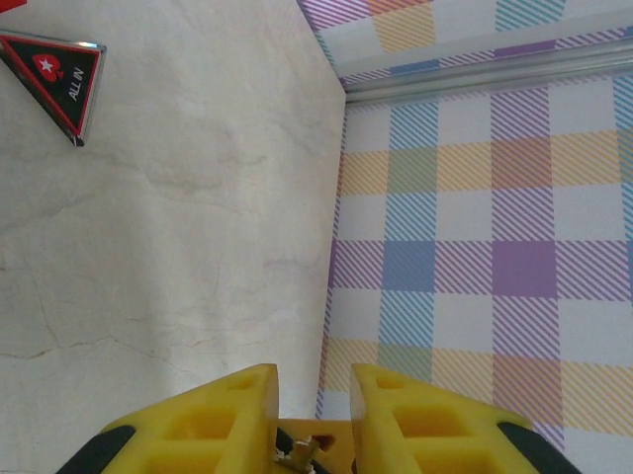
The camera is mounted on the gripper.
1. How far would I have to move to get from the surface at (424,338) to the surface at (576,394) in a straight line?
Approximately 21.4 cm
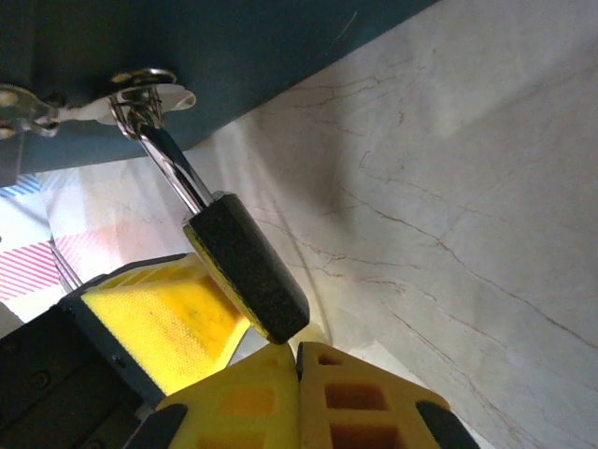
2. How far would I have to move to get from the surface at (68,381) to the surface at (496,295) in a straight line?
Approximately 14.1 cm
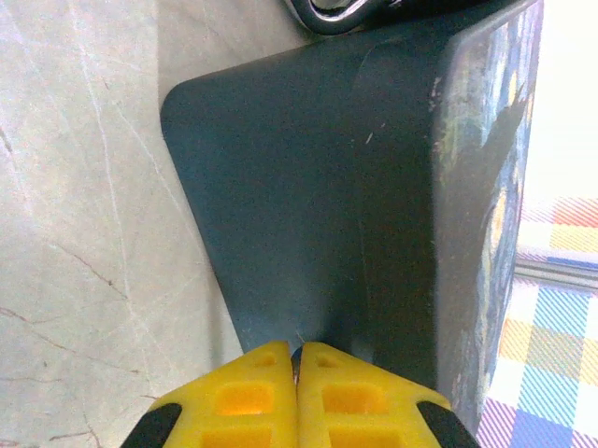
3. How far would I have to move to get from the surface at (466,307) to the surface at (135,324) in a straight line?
Approximately 9.0 cm
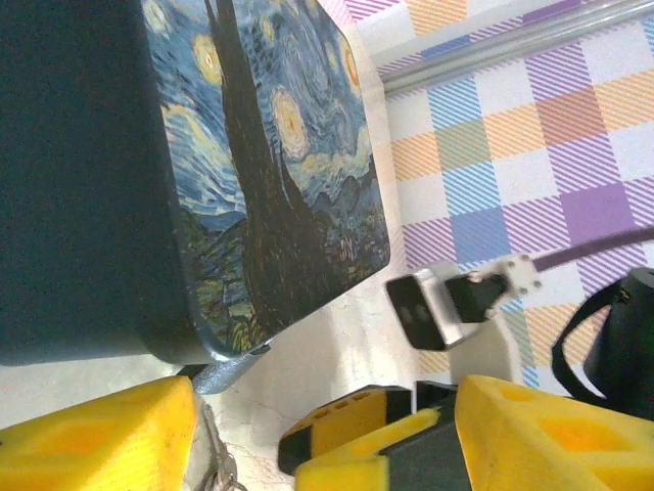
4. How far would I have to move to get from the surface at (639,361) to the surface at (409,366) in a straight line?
Approximately 38.8 cm
